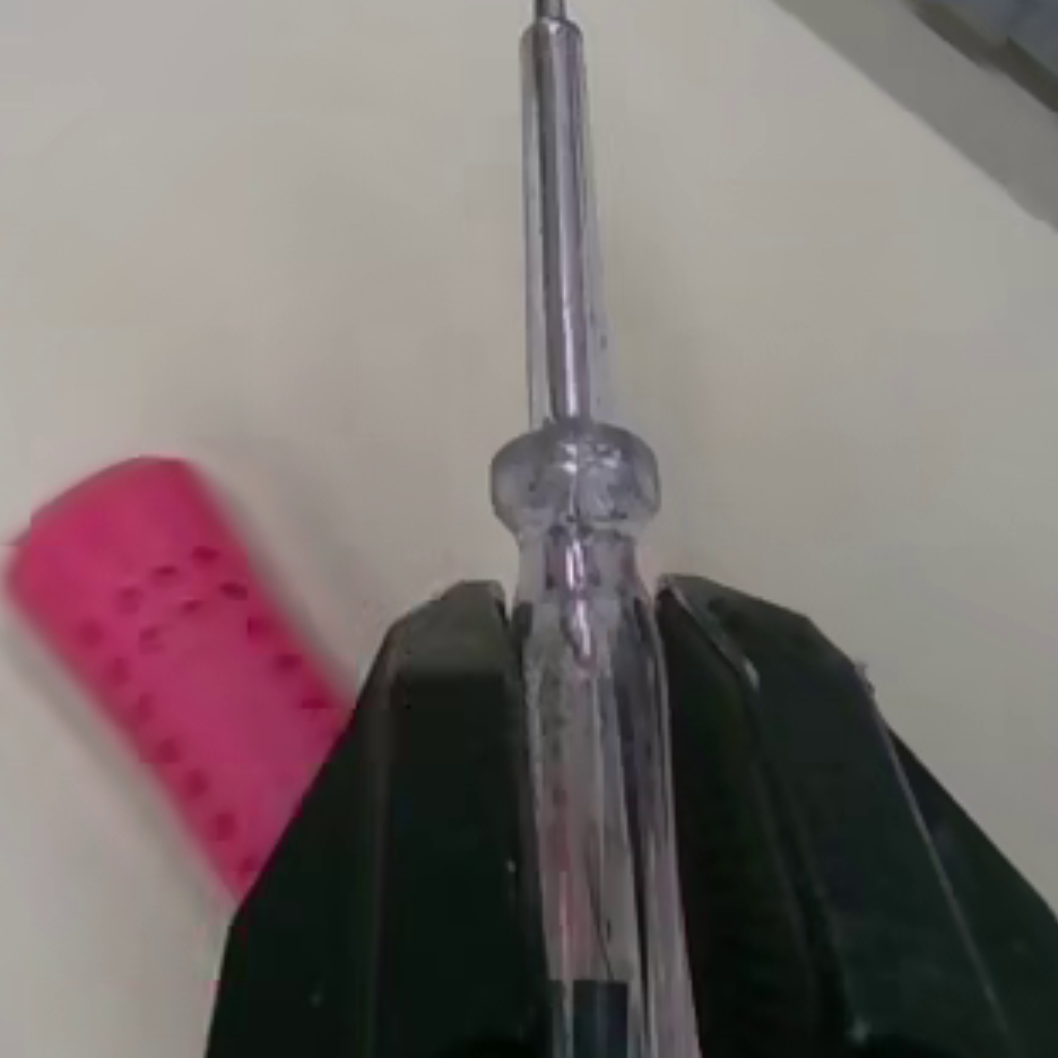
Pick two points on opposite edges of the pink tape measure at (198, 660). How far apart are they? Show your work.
Real size ≈ 2.0 cm
Endpoints: (113, 724), (276, 602)
Apparent size = √((276 − 113)² + (724 − 602)²) = 204 px
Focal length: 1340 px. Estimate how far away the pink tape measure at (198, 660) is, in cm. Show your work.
Distance = focal length × real size / apparent size = 1340 × 2.0 / 204 = 13.1 cm
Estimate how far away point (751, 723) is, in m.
0.073
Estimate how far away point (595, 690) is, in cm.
9.6
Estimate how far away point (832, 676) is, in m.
0.078
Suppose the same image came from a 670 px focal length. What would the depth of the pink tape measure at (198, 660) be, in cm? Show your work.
Distance = focal length × real size / apparent size = 670 × 2.0 / 204 = 6.6 cm
